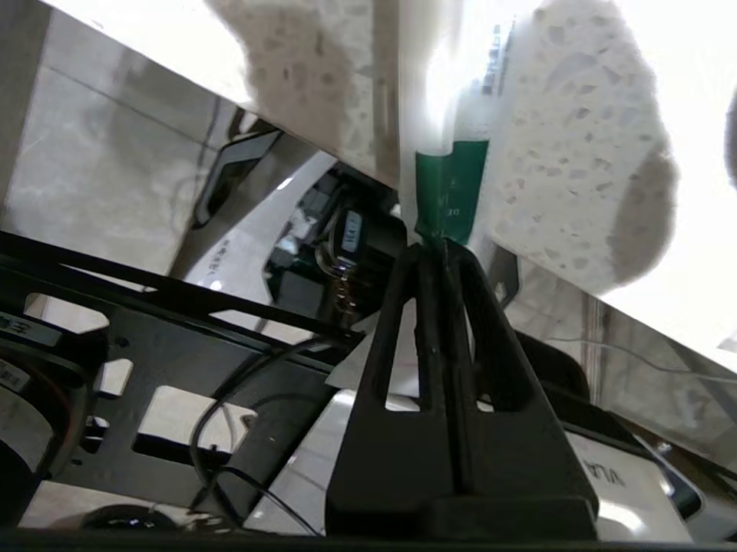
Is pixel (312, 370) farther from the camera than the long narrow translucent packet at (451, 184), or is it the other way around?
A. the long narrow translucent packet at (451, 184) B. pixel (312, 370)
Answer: B
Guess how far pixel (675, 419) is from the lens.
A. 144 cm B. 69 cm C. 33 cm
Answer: A
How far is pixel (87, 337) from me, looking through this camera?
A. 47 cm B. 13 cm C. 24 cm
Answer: C
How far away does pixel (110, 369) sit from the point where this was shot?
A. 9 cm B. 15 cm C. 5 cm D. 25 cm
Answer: D
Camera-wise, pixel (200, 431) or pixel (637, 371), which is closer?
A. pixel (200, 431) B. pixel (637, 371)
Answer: A
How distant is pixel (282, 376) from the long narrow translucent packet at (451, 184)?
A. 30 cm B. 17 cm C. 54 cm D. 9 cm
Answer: B
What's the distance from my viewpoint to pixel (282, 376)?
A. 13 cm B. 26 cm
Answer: B
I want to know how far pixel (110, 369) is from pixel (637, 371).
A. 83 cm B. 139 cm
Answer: B
